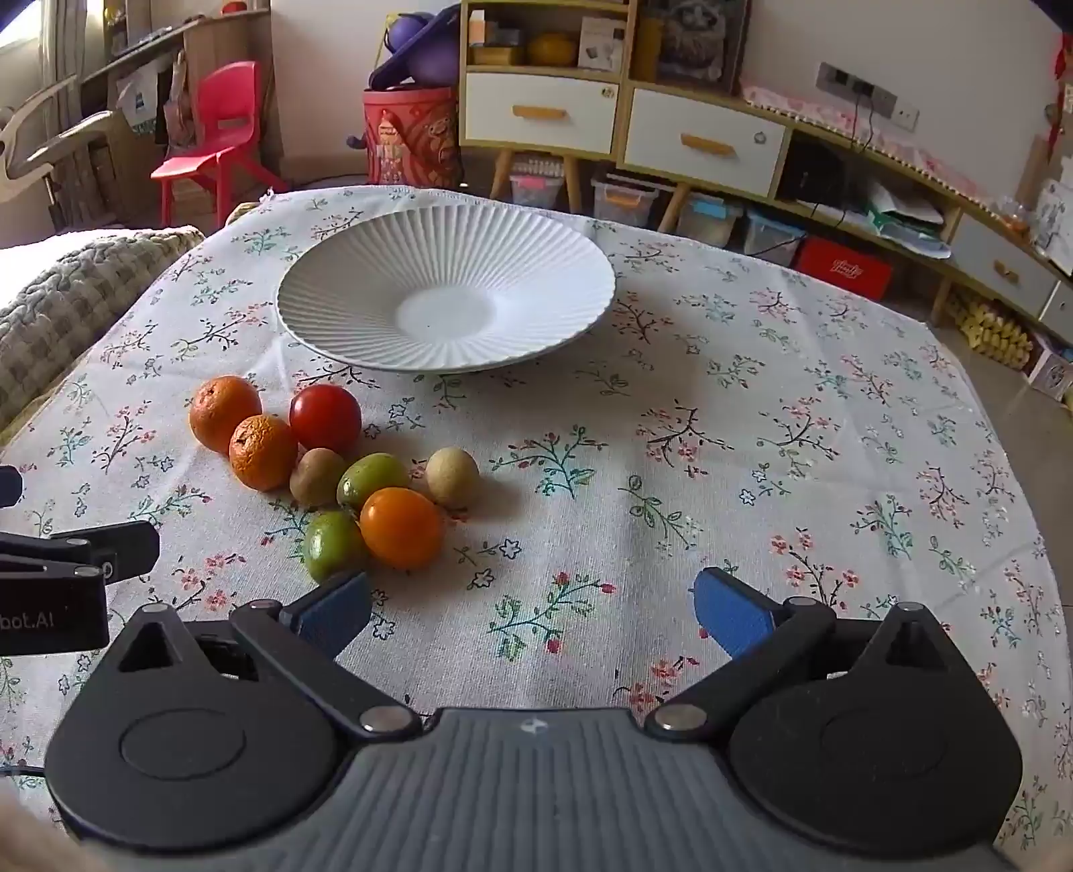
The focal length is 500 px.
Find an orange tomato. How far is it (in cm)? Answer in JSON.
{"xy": [400, 522], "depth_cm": 18.7}
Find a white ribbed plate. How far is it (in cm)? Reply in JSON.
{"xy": [463, 286], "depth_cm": 33.5}
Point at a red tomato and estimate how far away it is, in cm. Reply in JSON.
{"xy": [326, 413], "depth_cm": 22.1}
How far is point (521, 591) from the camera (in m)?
0.198
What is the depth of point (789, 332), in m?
0.356
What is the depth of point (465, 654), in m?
0.179
